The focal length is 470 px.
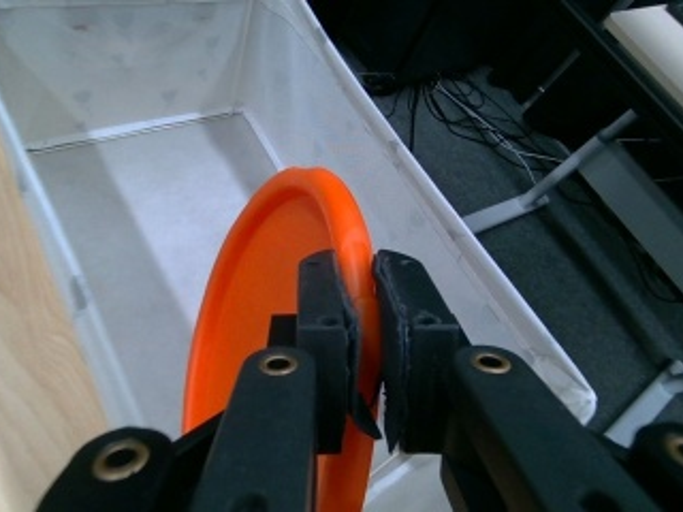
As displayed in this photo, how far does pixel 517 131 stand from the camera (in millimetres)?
2005

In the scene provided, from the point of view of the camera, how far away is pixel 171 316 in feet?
1.433

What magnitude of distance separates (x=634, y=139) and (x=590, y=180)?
16.4 centimetres

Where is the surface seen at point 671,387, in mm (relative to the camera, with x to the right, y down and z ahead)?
(1084, 433, 1573)

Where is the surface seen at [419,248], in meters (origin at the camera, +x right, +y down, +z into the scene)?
(0.071, -0.007, 0.432)

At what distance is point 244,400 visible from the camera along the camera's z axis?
64 millimetres

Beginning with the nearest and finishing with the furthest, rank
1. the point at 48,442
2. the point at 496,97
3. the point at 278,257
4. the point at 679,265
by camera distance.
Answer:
the point at 278,257, the point at 48,442, the point at 679,265, the point at 496,97

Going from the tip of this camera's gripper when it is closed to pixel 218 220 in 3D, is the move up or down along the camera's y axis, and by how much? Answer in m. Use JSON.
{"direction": "up", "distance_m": 0.045}

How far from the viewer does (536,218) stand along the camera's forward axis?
179.8cm

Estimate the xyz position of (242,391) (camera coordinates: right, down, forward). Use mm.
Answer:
(-14, 19, 66)

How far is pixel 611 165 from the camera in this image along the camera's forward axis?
1.451m

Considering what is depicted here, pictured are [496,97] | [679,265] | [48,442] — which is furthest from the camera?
[496,97]

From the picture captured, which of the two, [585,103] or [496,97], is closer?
[585,103]

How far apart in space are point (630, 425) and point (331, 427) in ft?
5.719

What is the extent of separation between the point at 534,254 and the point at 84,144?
61.54 inches

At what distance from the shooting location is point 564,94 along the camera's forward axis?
173.8 centimetres

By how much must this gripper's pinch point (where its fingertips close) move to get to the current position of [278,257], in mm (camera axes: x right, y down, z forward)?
(-32, -6, 97)

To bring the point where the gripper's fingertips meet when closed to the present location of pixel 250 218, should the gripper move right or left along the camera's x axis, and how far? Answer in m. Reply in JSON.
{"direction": "left", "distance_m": 0.047}

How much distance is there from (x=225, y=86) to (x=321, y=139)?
156mm

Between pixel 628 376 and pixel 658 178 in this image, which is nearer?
pixel 658 178

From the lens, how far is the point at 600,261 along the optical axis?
181.1 cm

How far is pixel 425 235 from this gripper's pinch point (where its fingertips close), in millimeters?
316

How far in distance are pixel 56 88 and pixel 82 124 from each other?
0.046 meters

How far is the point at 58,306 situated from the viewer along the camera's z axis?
40.4 centimetres

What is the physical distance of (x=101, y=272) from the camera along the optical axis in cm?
43.1

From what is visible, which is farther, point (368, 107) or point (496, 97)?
point (496, 97)

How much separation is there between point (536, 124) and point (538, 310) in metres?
0.823
